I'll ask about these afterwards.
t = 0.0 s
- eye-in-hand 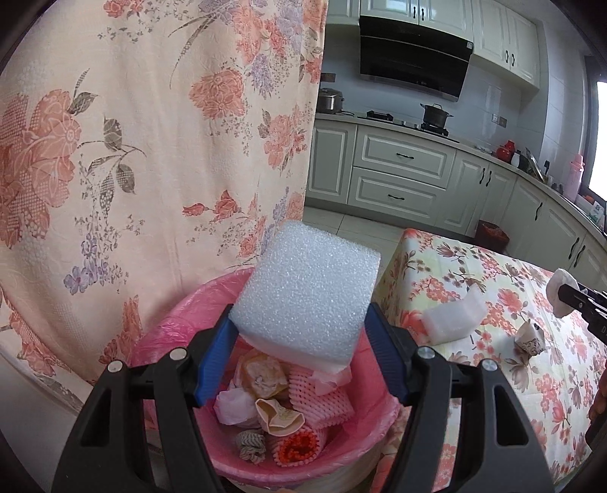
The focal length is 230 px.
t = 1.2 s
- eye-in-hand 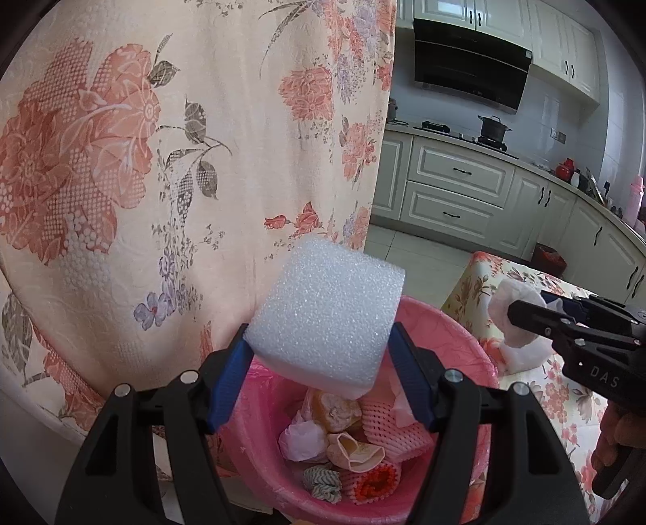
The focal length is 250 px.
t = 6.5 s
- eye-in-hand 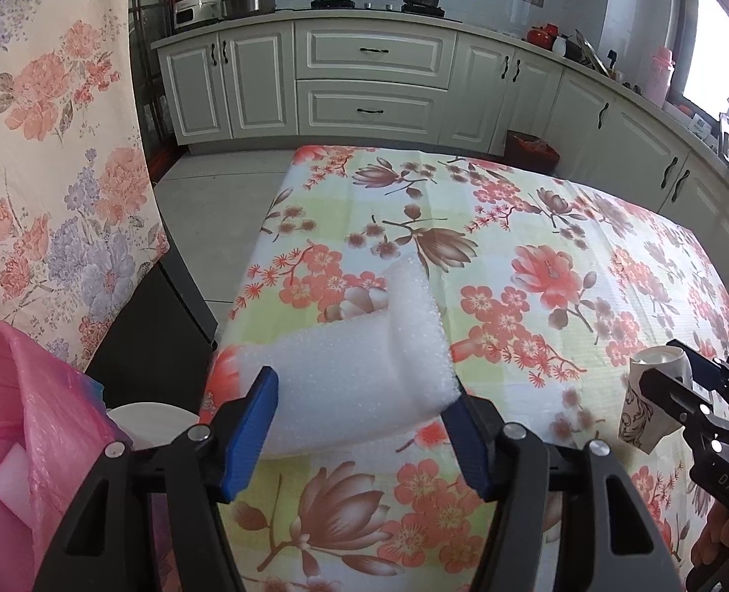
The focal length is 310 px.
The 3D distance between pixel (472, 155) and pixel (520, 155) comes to 319 millimetres.
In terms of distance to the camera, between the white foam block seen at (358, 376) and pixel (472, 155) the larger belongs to pixel (472, 155).
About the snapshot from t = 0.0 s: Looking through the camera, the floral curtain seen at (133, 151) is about 160 millimetres away.
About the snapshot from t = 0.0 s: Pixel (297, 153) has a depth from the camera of 533 millimetres.
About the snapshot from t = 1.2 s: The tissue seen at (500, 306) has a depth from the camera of 144 millimetres.
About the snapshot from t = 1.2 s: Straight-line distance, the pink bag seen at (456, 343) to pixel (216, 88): 319 millimetres.
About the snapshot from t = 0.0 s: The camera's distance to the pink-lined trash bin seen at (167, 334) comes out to 195 millimetres.
